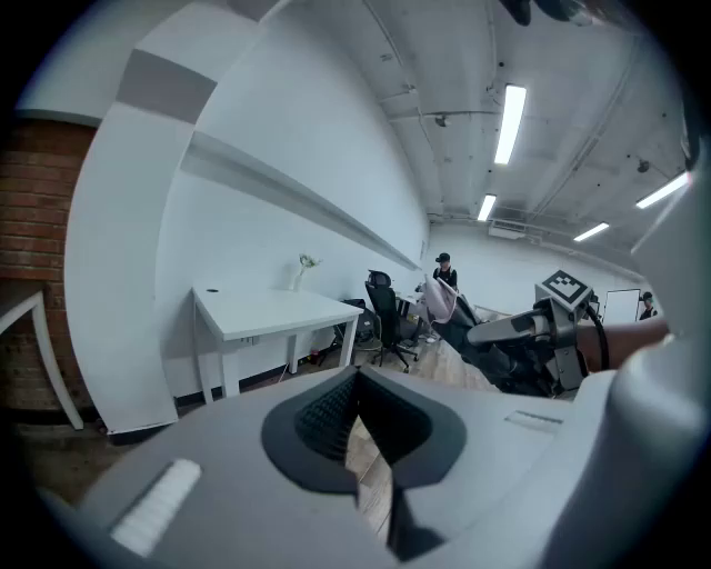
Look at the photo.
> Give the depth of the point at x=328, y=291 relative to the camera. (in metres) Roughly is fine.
1.64 metres
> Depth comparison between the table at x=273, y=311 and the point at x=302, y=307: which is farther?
the point at x=302, y=307
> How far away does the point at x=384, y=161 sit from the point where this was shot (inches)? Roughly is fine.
73 inches
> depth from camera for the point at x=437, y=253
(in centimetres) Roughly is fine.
484 centimetres
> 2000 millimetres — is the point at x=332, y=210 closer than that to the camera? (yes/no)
yes
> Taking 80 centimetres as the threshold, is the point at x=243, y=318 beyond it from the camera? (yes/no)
no
